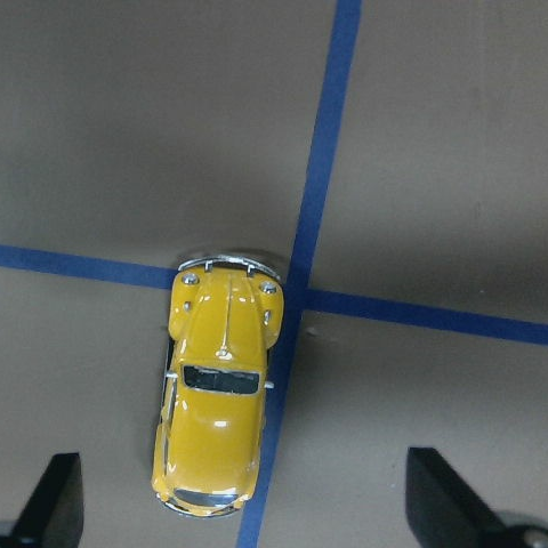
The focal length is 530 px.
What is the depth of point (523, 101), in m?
0.219
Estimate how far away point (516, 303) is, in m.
0.237
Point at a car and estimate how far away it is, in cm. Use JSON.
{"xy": [226, 303], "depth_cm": 21.2}
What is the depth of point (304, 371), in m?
0.244
